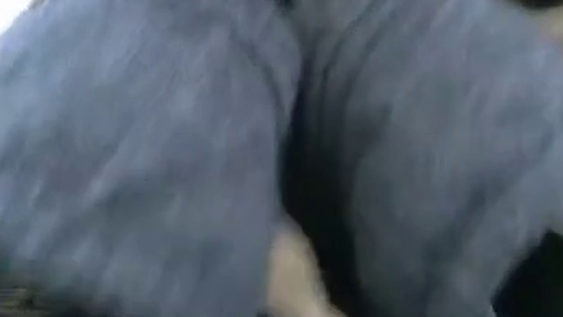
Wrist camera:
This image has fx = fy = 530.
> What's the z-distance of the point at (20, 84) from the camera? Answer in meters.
About 0.063 meters
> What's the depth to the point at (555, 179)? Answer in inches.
About 2.5 inches
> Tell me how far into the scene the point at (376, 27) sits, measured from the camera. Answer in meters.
About 0.074 meters
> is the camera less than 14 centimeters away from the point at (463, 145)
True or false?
True
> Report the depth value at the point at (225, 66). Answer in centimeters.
About 7.1 centimeters
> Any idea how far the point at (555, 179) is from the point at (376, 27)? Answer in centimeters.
About 3.0 centimeters
